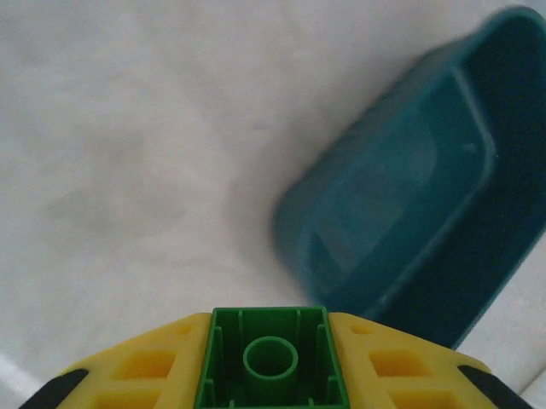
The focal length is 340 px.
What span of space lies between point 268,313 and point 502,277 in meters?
0.24

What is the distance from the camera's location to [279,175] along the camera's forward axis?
0.750 ft

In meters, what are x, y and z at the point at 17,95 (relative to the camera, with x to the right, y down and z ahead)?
(-0.124, -0.055, 0.164)

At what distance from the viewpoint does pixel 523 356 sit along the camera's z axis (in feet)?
1.29

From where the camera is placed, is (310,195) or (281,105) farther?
(281,105)

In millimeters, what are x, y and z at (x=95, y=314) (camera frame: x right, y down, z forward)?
(-102, 64, 195)

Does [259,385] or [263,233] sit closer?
[259,385]

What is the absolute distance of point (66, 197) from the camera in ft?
0.59

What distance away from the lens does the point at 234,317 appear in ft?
0.28

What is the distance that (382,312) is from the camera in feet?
0.92

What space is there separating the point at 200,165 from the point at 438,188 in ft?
0.68

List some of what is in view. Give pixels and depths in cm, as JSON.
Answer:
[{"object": "green lego", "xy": [271, 336], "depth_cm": 8.1}]

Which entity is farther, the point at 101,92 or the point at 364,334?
the point at 101,92

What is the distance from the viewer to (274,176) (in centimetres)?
22.7

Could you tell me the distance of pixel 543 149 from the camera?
26.8cm

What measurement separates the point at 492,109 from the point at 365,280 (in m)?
0.18

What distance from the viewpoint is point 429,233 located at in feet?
0.96

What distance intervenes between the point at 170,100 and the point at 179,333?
0.15 meters
